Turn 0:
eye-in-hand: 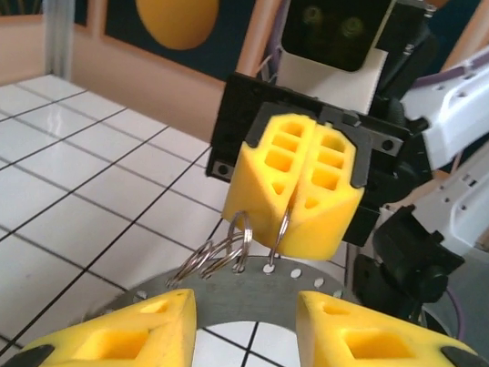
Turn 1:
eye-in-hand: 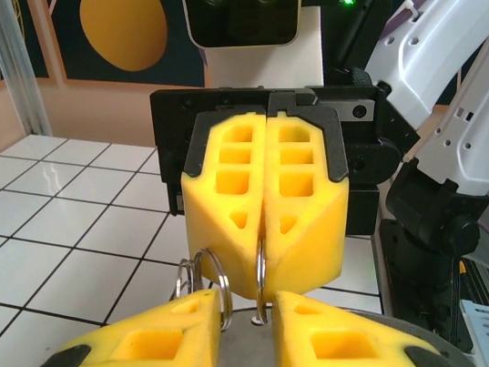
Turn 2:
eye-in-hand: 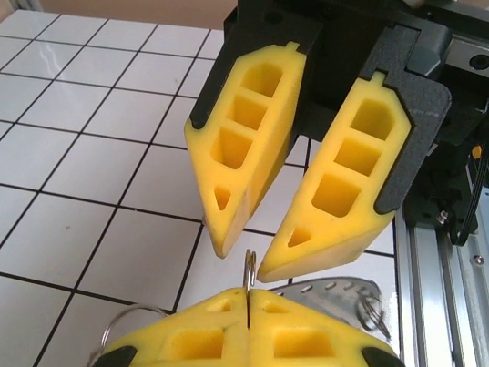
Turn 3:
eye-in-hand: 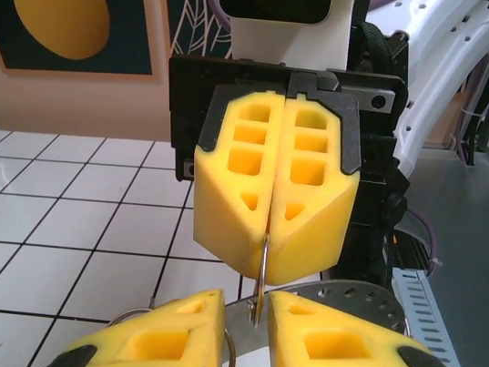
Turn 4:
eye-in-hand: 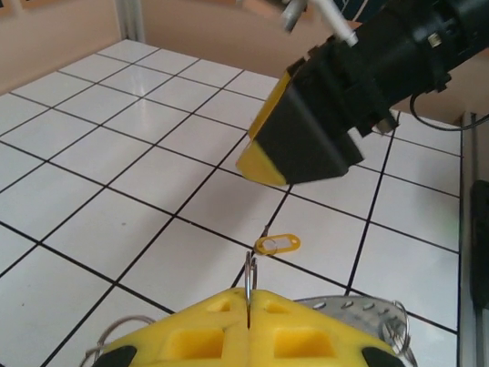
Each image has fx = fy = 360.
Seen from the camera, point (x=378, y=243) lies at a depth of 16 inches.
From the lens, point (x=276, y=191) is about 18 inches away.
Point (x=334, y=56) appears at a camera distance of 8 inches.
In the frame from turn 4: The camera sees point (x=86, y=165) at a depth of 18 inches.
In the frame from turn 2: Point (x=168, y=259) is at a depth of 14 inches.
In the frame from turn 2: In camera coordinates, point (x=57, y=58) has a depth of 23 inches.
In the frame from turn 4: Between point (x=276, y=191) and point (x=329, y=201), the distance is 3 inches.
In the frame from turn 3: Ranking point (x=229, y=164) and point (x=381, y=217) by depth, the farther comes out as point (x=381, y=217).
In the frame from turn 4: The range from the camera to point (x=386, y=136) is 22 inches.
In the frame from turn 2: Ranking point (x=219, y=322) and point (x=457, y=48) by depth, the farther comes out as point (x=457, y=48).
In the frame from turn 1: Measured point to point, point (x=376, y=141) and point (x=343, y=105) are 1 inch apart.
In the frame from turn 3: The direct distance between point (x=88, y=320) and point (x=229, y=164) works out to 14 inches.
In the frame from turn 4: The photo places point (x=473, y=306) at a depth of 14 inches.
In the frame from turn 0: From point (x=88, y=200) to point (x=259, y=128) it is 16 inches.
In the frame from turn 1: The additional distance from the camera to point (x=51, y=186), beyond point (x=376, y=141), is 18 inches.
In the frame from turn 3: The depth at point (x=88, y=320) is 16 inches.
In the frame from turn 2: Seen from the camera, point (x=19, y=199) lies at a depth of 16 inches.
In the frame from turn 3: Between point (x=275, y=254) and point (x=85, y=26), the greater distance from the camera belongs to point (x=85, y=26).
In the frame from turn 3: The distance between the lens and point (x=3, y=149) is 26 inches.
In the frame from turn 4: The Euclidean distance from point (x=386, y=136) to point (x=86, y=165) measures 17 inches.
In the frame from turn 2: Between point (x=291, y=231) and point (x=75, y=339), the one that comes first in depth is point (x=291, y=231).
